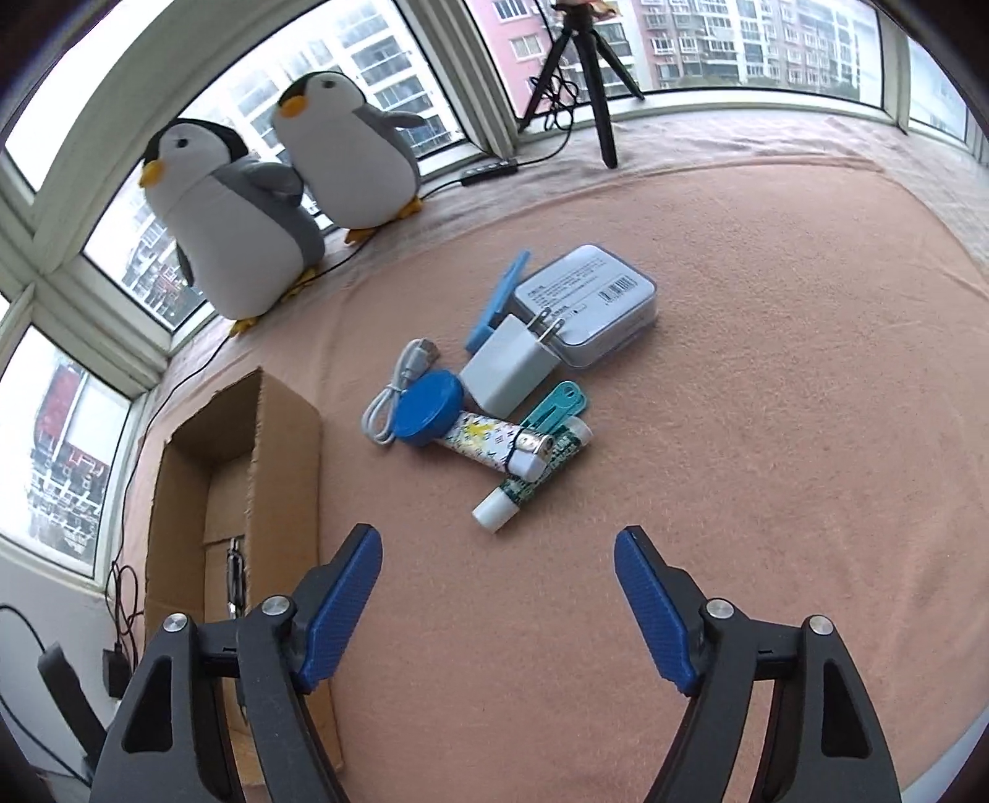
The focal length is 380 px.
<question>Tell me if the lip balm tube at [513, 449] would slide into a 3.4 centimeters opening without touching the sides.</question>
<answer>Yes.</answer>
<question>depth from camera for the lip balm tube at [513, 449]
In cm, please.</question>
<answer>About 17.7 centimeters.</answer>
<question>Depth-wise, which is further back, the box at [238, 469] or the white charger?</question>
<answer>The box.</answer>
